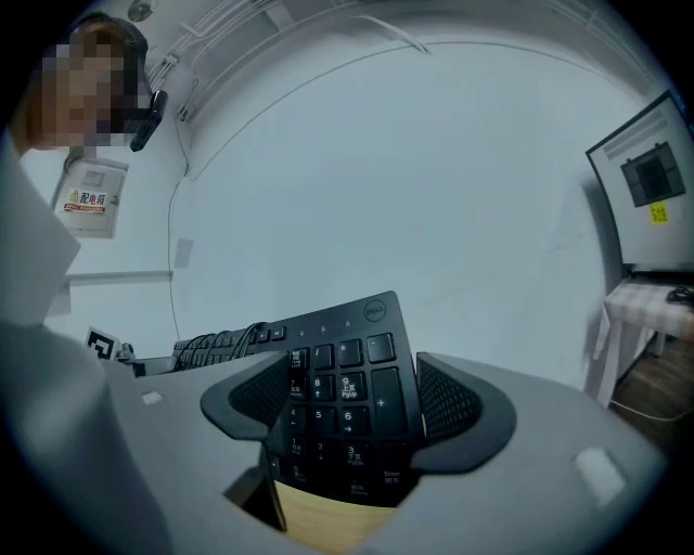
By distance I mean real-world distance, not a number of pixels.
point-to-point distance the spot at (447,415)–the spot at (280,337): 112 mm
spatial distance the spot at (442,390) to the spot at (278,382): 88 mm
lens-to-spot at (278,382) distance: 82 mm
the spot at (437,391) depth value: 65 mm
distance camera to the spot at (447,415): 53 mm
